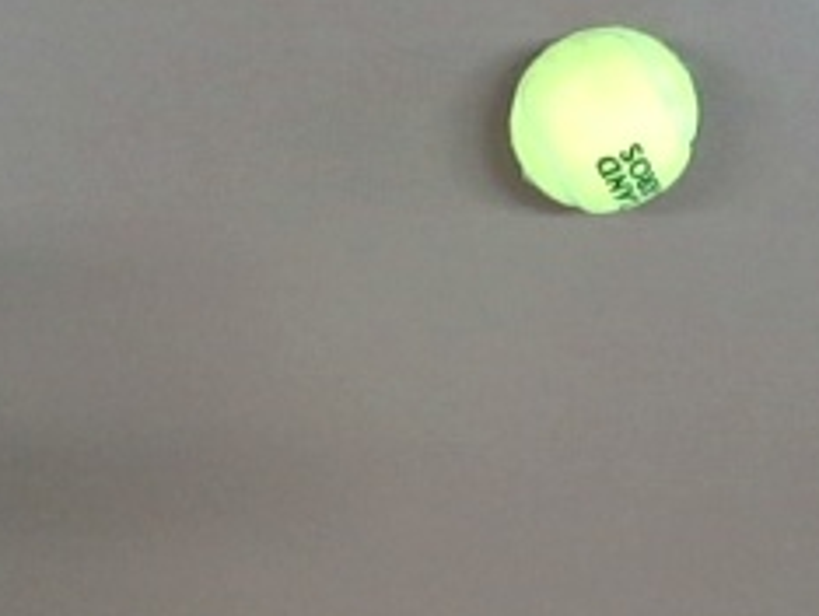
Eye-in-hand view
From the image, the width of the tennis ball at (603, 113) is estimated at 2.6 inches.
